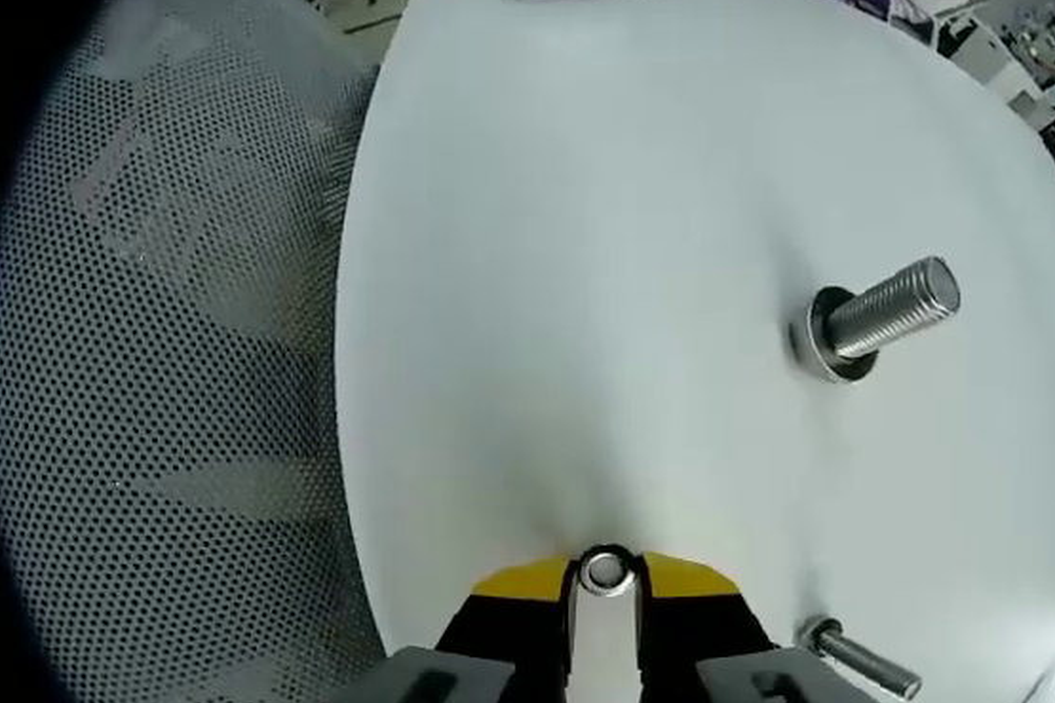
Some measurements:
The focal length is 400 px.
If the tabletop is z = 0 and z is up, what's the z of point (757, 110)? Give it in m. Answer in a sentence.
It's 0.000 m up.
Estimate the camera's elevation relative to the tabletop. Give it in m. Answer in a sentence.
The camera is at 0.134 m.
